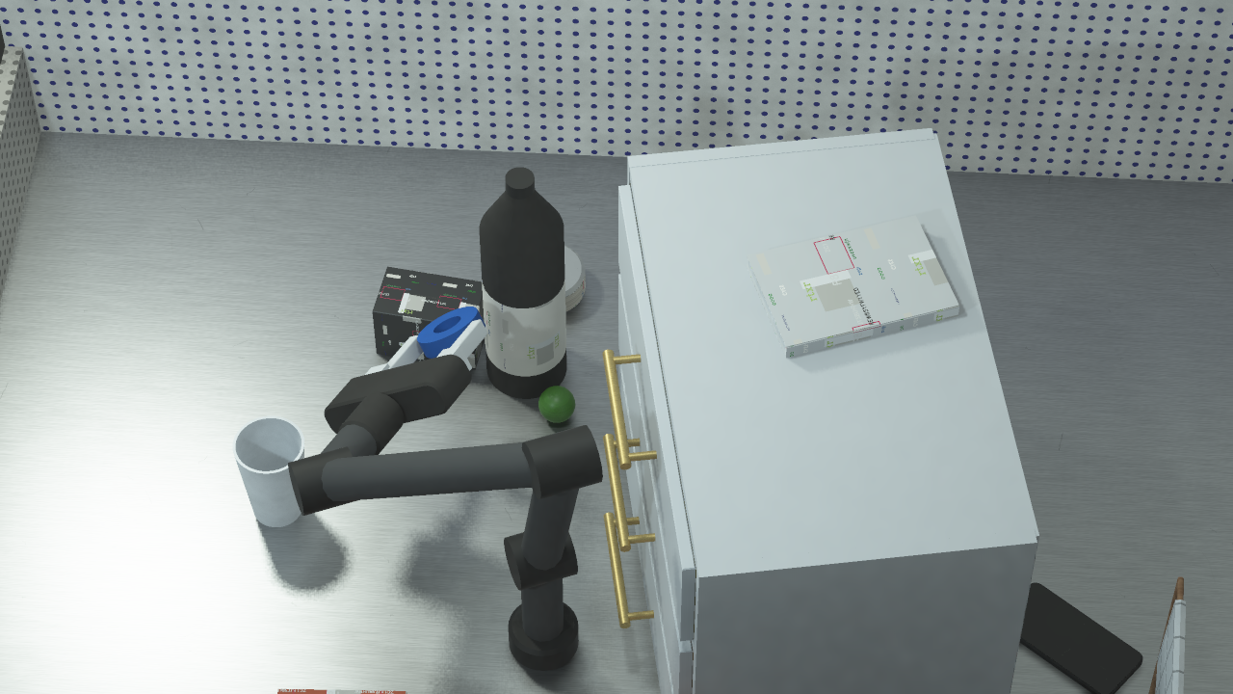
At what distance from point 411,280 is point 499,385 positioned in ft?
0.49

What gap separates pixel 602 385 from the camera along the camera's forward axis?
335.1 centimetres

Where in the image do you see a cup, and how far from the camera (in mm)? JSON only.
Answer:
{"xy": [269, 467], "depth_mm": 3237}

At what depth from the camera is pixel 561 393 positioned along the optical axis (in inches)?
129.70

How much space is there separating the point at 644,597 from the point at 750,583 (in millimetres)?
481

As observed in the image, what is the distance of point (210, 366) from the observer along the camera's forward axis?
132.57 inches

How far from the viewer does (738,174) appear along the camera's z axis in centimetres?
298.5

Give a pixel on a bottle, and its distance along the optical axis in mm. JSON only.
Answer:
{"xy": [523, 289], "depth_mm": 3194}

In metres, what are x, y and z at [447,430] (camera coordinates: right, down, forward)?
(-0.182, 0.090, 3.313)

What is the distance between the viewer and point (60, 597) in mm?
3179

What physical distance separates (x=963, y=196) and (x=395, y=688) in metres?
0.91

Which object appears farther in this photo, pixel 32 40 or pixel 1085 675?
pixel 32 40

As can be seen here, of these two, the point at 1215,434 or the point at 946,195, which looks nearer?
the point at 946,195

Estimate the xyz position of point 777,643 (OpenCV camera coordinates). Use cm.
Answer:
(14.6, 26.9, 279.0)

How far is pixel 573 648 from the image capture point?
3.12 m

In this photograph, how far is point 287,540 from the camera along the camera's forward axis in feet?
10.57

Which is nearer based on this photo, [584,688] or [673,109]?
[584,688]

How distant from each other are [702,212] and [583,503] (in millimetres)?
435

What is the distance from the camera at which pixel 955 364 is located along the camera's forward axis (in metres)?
2.84
